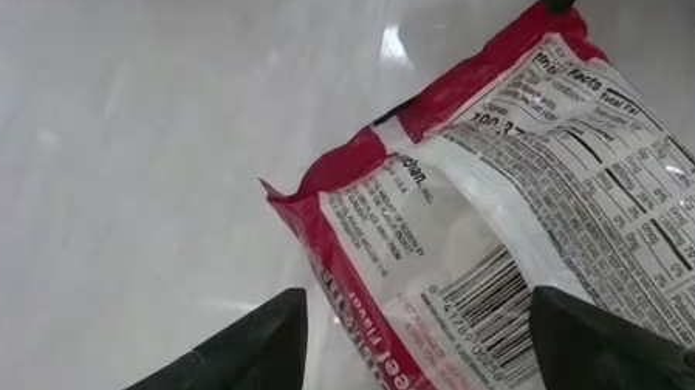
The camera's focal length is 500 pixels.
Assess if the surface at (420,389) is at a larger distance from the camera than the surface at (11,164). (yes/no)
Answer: No
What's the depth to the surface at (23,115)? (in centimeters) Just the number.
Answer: 21
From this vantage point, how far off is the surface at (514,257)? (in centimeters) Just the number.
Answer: 10
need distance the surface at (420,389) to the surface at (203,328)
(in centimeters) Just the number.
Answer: 9
